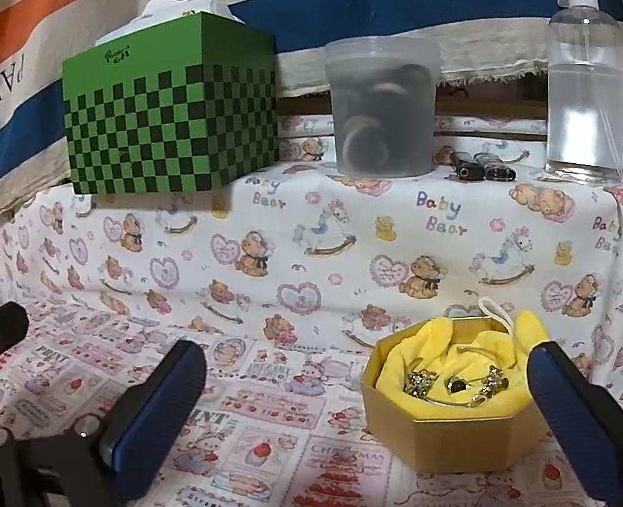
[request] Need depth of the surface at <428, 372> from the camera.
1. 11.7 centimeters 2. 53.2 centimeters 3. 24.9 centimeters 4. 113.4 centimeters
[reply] 3.
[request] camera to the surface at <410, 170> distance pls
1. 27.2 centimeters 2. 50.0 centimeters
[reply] 1.
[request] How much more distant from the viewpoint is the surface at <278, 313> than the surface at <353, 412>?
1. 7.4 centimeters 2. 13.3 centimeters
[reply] 1.
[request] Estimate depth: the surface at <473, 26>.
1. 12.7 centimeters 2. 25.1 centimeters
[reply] 2.
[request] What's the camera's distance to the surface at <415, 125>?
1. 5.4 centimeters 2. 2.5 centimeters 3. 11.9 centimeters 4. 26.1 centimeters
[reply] 4.
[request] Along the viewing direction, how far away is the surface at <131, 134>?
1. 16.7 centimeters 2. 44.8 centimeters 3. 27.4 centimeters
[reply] 3.
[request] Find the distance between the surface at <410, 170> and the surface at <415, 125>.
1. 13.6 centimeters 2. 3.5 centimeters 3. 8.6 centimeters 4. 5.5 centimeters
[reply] 2.
